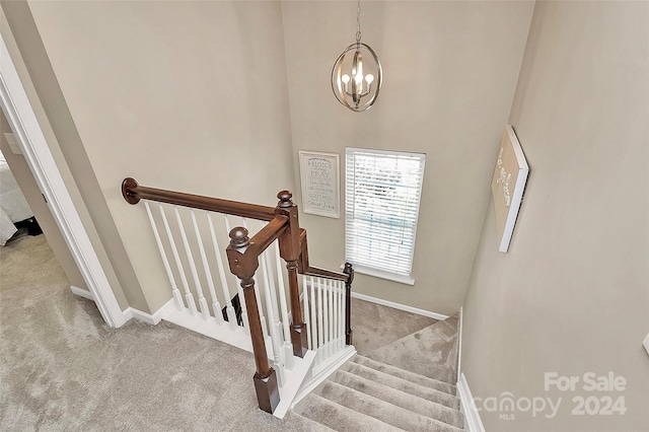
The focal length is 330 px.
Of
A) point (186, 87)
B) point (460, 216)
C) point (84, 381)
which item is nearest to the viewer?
point (84, 381)

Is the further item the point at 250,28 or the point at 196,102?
the point at 250,28

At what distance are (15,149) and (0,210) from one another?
2.43m

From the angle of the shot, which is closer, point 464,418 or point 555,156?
point 555,156

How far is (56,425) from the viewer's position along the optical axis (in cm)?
160

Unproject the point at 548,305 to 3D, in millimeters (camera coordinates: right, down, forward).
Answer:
(880, 353, 1282)

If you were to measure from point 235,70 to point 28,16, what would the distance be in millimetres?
1474

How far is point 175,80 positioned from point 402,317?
12.1 feet

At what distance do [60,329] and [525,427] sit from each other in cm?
269

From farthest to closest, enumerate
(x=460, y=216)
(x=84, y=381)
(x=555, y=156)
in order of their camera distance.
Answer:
(x=460, y=216) → (x=84, y=381) → (x=555, y=156)

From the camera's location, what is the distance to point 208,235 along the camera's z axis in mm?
2725

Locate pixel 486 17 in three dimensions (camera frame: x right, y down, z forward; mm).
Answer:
(1300, -1593, 2617)

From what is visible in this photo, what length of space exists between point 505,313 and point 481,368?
612 millimetres

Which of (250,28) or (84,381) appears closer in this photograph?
(84,381)

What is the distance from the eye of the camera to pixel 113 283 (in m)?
2.10

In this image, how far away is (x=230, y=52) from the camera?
2.62 metres

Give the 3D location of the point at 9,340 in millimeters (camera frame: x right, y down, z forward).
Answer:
(-1998, 788, 2066)

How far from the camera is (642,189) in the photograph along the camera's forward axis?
2.68ft

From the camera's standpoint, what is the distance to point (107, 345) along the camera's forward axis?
6.63 feet

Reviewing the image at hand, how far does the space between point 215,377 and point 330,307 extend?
107 centimetres

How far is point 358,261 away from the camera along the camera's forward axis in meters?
4.29

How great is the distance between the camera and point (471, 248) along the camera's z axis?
11.7 feet

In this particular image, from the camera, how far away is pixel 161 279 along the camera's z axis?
2.19 metres
